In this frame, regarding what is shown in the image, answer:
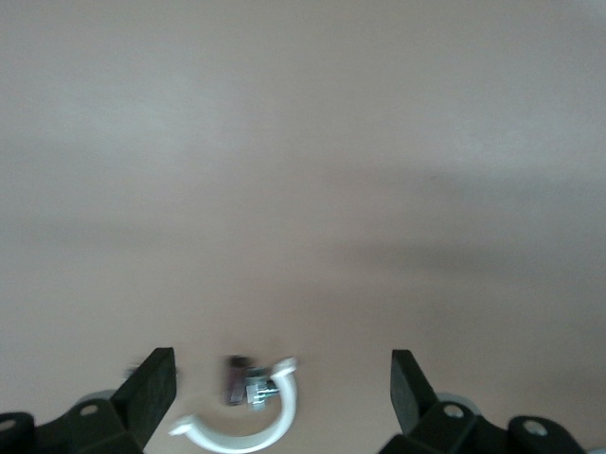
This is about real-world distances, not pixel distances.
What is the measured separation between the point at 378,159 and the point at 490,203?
15.5 centimetres

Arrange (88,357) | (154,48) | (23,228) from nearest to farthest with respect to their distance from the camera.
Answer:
(154,48)
(23,228)
(88,357)

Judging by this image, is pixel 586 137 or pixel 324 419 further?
pixel 324 419

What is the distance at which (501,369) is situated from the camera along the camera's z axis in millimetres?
515

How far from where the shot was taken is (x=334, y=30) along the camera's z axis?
416 mm

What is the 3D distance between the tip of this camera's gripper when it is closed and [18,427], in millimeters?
95

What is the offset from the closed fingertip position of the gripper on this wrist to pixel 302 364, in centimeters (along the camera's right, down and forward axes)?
(0.5, 12.4, 34.7)

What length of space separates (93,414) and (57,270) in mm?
460

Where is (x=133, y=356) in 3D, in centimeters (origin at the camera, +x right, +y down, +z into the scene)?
(-24.0, 17.5, 50.9)

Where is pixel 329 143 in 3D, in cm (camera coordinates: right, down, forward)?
(2.8, -10.6, 44.4)

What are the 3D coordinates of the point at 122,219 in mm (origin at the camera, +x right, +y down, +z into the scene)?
(-233, -14, 465)

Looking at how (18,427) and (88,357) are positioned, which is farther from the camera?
(88,357)

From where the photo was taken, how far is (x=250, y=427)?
1.758ft

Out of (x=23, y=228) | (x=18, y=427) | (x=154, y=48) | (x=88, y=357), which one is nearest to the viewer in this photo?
(x=18, y=427)

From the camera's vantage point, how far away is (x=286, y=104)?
1.423 ft

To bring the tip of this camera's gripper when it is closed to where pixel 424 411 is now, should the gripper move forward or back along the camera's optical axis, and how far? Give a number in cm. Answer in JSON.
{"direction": "back", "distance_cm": 5.0}

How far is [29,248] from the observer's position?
0.472 metres

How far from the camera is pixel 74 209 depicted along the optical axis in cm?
46.1

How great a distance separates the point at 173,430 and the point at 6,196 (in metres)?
0.381

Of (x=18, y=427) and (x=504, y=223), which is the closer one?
(x=18, y=427)

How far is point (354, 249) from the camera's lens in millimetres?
474

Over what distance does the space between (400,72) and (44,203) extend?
1.528 ft

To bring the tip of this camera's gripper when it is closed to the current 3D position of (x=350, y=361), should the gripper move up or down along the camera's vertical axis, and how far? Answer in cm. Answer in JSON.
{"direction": "down", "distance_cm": 12.0}

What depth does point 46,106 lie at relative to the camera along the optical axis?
433 millimetres

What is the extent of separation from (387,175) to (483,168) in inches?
4.68

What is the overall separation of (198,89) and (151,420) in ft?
1.268

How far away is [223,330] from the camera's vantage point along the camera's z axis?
0.500 metres
